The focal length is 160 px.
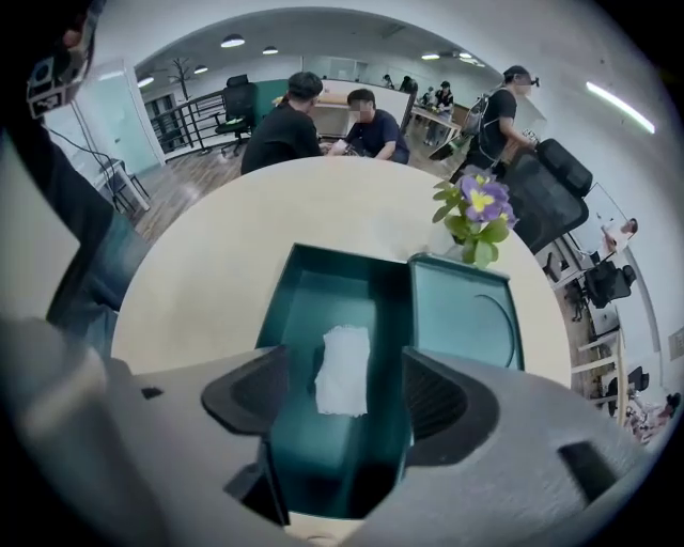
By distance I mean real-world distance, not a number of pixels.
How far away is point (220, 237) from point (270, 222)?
0.311 ft

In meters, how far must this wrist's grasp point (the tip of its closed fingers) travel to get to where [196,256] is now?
0.280

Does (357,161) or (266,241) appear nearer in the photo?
(266,241)

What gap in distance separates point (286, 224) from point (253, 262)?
85 millimetres

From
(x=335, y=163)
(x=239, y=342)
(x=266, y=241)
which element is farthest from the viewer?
(x=335, y=163)

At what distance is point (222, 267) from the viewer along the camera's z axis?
217 mm

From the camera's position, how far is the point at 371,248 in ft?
0.830

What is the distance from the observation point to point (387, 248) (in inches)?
10.05

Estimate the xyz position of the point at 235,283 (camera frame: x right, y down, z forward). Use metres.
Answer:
(-0.154, 0.021, 0.208)

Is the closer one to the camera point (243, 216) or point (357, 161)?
point (243, 216)

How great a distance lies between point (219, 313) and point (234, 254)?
9.4 centimetres

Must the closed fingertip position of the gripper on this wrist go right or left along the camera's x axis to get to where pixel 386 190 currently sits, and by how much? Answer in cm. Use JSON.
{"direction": "right", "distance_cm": 10.6}

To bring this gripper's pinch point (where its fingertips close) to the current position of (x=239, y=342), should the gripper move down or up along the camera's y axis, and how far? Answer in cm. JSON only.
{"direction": "down", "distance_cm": 4.0}

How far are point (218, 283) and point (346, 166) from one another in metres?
0.383

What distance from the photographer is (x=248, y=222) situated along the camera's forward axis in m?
0.259

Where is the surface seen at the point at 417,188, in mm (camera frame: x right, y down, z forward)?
(185, -200, 353)

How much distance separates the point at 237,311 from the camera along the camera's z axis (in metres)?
0.191

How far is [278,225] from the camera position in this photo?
0.853 feet

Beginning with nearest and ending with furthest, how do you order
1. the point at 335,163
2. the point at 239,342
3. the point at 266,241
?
the point at 239,342 < the point at 266,241 < the point at 335,163

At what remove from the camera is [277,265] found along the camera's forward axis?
0.226 metres

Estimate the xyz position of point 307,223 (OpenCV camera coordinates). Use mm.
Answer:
(-60, -78, 266)

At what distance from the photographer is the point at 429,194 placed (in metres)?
0.346

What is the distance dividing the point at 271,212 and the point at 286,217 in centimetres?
3.4

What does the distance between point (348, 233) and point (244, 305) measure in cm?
19.2

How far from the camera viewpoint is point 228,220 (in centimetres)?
25.8

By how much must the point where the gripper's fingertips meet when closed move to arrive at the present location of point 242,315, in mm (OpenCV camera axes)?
(-126, 9, 83)

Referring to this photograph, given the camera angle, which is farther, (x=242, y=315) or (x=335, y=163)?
(x=335, y=163)
